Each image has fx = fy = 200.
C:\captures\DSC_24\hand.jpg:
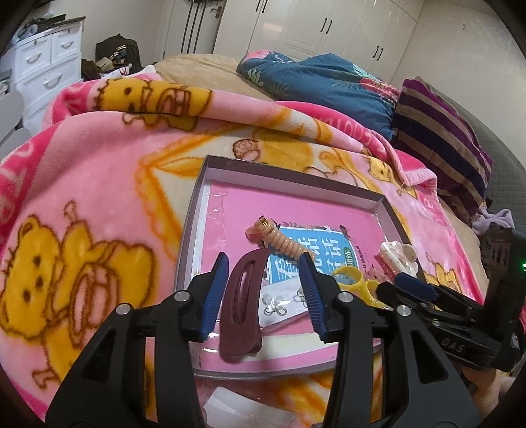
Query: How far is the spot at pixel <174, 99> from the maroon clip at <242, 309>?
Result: About 12.5 inches
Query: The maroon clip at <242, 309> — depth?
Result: About 5.8 inches
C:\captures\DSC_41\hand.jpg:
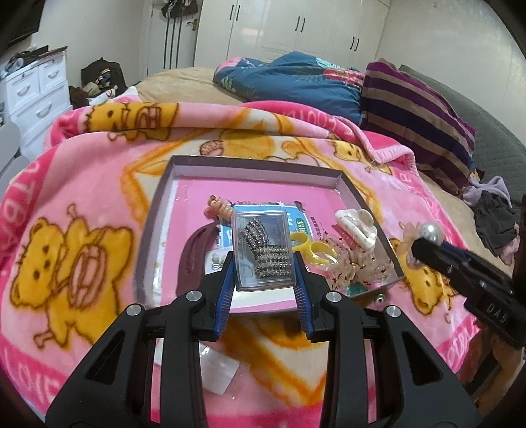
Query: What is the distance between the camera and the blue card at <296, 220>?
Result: About 11.3 inches
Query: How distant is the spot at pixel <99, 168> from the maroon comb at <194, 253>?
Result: About 10.4 inches
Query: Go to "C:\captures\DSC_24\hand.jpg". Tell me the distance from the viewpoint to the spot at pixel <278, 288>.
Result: About 6.9 inches
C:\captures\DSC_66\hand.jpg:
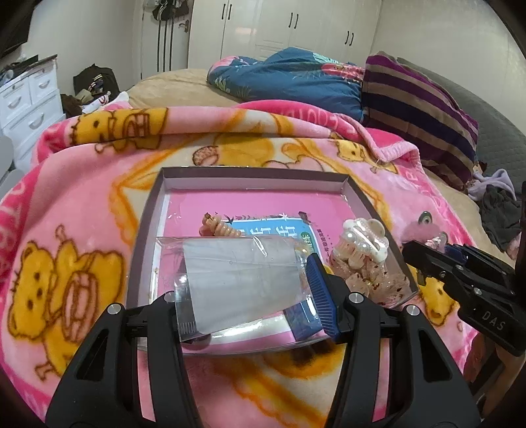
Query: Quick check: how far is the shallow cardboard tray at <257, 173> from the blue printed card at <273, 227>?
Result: About 3.4 inches
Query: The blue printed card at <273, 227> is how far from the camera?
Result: About 10.2 inches
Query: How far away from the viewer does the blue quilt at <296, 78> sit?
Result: About 21.2 inches
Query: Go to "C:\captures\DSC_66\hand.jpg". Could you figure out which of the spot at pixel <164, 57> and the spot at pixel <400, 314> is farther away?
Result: The spot at pixel <164, 57>
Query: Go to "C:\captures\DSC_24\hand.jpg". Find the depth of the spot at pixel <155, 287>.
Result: About 6.1 inches
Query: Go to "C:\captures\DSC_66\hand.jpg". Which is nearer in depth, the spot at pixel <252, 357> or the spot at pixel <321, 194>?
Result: The spot at pixel <252, 357>
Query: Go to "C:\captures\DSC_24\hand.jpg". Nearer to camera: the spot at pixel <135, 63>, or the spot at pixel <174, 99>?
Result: The spot at pixel <174, 99>
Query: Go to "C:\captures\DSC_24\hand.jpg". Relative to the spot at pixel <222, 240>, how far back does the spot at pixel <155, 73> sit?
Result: About 7.9 inches
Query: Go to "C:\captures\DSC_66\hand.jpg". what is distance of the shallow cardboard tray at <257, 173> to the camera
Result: About 11.6 inches
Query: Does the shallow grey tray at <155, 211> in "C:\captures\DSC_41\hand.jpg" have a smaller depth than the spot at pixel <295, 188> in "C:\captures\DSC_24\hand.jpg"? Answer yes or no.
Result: Yes
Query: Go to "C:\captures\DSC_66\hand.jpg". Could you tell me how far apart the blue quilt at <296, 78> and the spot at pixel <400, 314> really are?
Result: About 26.0 inches
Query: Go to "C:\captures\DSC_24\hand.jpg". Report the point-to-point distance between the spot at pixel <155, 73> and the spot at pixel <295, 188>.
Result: About 19.9 inches
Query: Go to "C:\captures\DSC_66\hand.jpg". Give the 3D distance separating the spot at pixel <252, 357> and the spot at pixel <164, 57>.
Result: About 132.2 inches
